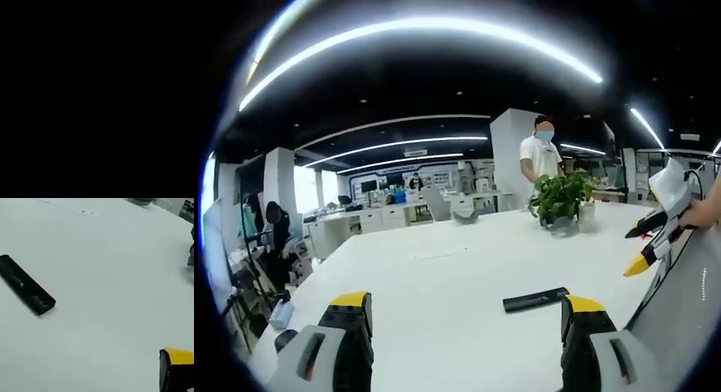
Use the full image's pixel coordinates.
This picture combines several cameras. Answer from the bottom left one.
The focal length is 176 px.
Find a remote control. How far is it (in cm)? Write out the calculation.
Location: (24, 283)
Opposite edges: (14, 292), (30, 276)
Apparent size = √((30 − 14)² + (292 − 276)²) = 23 px
True size ≈ 4.0 cm
Depth = focal length × true size ÷ apparent size = 176 × 4.0 ÷ 23 = 30.6 cm
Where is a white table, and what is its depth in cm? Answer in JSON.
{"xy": [127, 322], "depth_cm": 29.3}
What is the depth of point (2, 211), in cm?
51.1
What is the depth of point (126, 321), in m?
0.294
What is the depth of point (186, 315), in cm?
32.8
